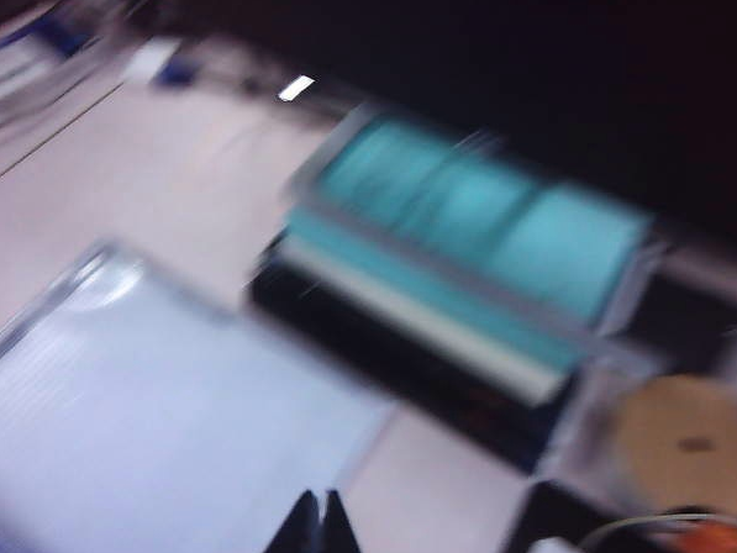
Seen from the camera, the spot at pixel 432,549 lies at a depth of 41.1 cm.
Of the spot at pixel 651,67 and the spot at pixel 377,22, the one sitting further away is the spot at pixel 377,22.
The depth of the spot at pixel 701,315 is 50.4 cm.
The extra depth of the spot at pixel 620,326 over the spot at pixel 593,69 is 10.0 cm.
